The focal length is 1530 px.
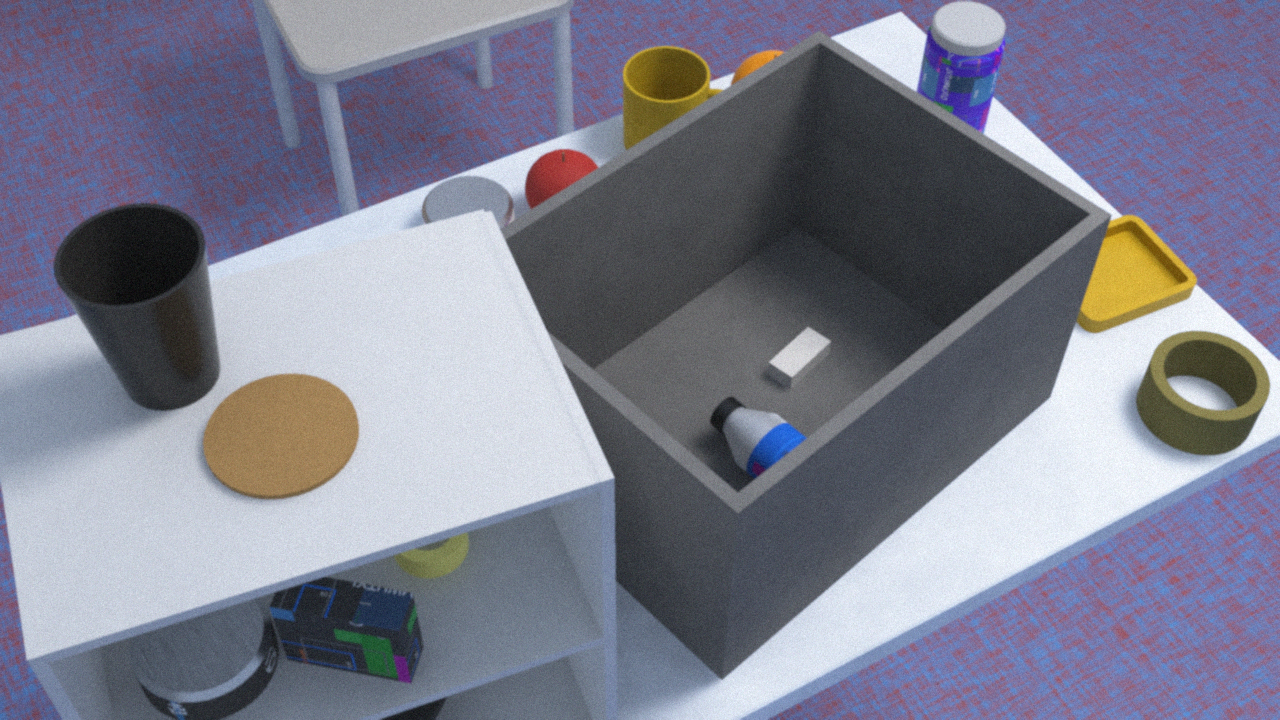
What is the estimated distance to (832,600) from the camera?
1191mm

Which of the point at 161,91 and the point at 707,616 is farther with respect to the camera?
the point at 161,91

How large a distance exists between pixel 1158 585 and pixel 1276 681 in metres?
0.200

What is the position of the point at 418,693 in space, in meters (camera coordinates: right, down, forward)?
(-0.136, 0.205, 0.943)

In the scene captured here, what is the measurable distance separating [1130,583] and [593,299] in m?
1.254

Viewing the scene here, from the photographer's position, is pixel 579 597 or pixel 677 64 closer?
pixel 579 597

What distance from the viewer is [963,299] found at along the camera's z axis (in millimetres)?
1323

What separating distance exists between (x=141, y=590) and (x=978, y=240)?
29.47 inches

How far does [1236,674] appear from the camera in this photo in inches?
83.23

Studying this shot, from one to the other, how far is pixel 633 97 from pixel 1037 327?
47.1 centimetres

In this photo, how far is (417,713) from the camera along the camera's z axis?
3.600ft

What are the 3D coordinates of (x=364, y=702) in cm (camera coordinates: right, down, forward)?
(-16.9, 21.0, 93.9)

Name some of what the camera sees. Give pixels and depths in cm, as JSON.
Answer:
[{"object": "block", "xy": [799, 358], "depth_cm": 132.4}]

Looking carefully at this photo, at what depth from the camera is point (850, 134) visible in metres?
1.319

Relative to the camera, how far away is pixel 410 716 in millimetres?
1101

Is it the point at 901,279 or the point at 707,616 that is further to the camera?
the point at 901,279

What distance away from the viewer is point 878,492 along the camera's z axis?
3.766ft

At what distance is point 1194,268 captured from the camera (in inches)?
102.80
